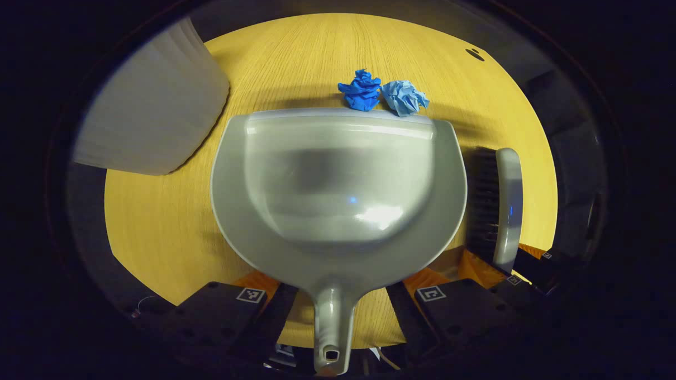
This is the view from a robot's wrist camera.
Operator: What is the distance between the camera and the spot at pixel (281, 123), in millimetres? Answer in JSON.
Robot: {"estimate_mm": 168}
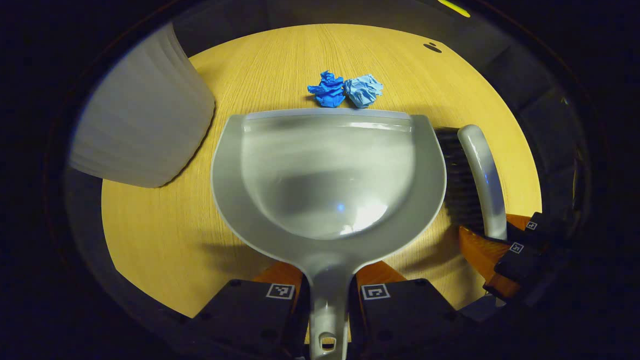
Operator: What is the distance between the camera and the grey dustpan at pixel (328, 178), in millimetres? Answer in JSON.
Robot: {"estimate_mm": 162}
